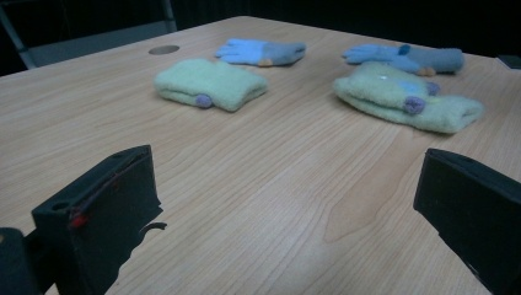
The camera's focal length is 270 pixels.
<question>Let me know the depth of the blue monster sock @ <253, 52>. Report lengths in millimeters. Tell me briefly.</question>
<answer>Maybe 370 millimeters.</answer>
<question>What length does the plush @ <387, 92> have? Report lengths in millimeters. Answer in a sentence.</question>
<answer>I make the plush @ <387, 92> about 110 millimeters.</answer>
